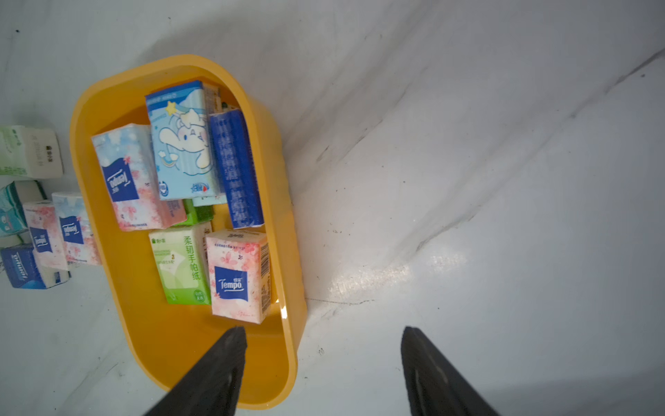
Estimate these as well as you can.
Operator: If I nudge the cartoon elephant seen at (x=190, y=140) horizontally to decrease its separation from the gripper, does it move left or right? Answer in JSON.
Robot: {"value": "right"}
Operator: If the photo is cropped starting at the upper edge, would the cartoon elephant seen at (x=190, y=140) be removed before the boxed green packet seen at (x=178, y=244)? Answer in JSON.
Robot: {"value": "yes"}
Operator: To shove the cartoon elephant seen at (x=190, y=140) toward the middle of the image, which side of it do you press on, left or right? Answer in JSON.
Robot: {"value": "left"}
